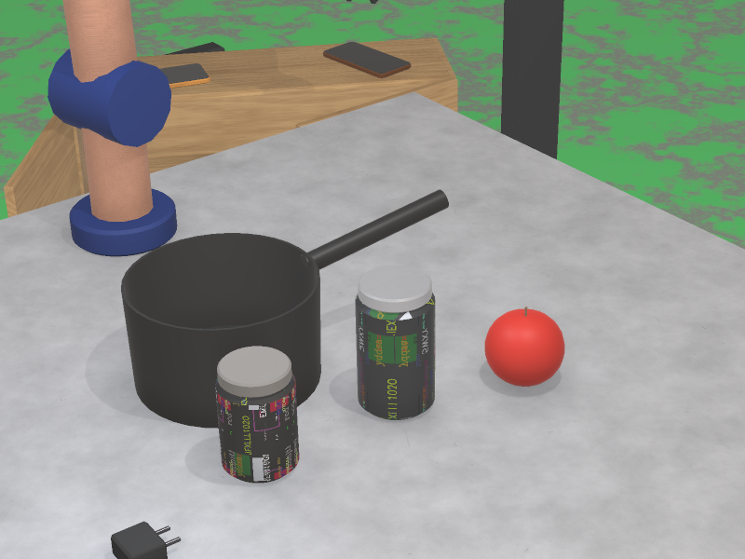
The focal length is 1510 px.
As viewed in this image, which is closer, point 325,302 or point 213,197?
point 325,302

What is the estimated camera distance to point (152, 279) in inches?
62.44

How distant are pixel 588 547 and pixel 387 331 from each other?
281 mm

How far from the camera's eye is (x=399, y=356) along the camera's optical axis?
1.458 meters

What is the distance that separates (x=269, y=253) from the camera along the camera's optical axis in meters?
1.607

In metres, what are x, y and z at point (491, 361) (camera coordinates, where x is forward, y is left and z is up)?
(1.530, -0.120, -0.083)

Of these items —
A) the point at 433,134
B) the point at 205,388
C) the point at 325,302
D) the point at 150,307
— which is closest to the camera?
the point at 205,388

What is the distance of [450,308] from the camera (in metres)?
1.689

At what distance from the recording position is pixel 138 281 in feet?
5.131

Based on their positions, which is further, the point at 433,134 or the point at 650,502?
the point at 433,134

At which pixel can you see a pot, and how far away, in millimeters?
(230, 298), 1644 millimeters

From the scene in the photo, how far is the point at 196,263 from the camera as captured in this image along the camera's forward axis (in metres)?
1.615

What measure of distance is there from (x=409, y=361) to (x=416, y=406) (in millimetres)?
55

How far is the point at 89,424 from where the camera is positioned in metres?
1.505

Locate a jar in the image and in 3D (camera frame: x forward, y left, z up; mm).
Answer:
(395, 342), at (1450, -22, -60)

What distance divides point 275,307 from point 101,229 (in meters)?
0.285

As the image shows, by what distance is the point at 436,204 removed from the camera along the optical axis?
1612 millimetres

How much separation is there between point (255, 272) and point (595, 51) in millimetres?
3323

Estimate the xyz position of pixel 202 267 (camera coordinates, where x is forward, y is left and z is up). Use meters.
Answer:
(1.621, 0.182, 0.012)
